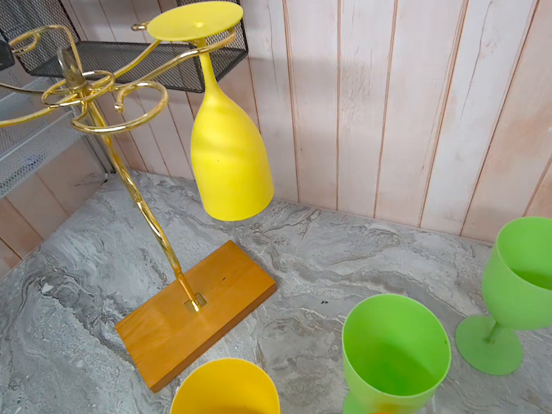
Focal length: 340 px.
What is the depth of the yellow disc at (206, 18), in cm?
26.6
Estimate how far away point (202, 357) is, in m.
0.471
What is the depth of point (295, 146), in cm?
59.1
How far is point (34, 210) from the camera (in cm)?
69.1
